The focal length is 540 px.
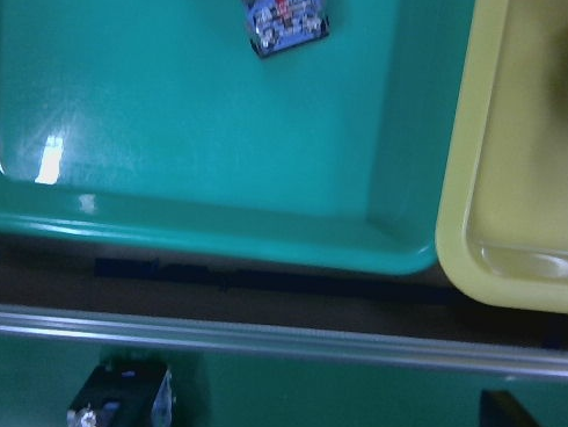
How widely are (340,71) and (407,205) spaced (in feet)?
0.247

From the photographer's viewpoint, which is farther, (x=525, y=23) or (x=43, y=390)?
(x=525, y=23)

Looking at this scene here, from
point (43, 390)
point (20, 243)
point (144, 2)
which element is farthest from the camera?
point (20, 243)

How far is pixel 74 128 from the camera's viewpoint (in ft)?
0.867

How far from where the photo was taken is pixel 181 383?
22.2cm

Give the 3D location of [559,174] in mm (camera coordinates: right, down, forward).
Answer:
(140, -20, 276)

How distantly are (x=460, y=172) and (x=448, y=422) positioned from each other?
0.109m

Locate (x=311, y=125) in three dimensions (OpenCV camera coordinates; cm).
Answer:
(1.4, -4.4, 26.8)

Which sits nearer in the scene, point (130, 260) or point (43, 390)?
point (43, 390)

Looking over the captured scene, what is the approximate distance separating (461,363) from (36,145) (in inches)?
8.76

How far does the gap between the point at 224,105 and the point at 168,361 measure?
12.4 centimetres

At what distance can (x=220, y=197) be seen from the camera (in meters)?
0.273

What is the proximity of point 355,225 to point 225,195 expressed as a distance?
0.068 m

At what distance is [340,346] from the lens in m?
0.230

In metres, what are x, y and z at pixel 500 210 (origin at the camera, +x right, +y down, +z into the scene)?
(0.111, -0.002, 0.279)

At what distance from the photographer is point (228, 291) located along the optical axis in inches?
11.06

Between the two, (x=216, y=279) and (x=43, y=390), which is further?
(x=216, y=279)

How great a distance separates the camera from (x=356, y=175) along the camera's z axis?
10.78 inches

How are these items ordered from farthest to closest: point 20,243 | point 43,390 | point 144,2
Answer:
point 20,243 > point 144,2 > point 43,390

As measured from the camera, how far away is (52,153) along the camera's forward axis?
0.266 metres

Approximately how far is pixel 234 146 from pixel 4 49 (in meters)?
0.120

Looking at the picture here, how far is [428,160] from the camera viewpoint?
0.864 feet

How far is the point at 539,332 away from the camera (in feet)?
0.900
